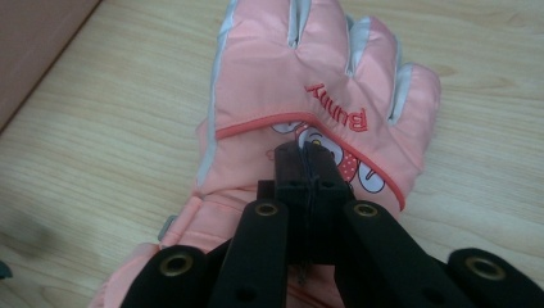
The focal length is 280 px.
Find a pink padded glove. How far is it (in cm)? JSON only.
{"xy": [312, 82], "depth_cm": 11.6}
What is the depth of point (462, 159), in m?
0.174
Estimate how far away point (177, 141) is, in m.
0.197
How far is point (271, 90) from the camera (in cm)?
11.4
